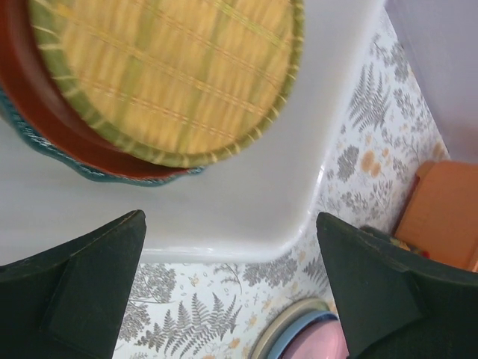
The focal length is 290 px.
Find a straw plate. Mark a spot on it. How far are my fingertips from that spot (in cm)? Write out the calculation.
Where the fingertips would meet: pixel (230, 217), depth ≈ 14.9 cm
Straw plate: pixel (181, 81), depth ≈ 19.8 cm
Ahead = object depth - fingertip depth = 19.8 - 14.9 = 4.9 cm
Right of the fingertips ≈ -3.3 cm
Down from the fingertips ≈ -8.6 cm
Total distance = sqrt(ahead^2 + right^2 + down^2) = sqrt(4.9^2 + (-3.3)^2 + (-8.6)^2) = 10.4 cm
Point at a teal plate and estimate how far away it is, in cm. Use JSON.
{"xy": [25, 131], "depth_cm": 16.2}
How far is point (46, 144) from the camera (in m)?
0.170
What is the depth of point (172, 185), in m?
0.236
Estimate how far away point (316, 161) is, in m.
0.236
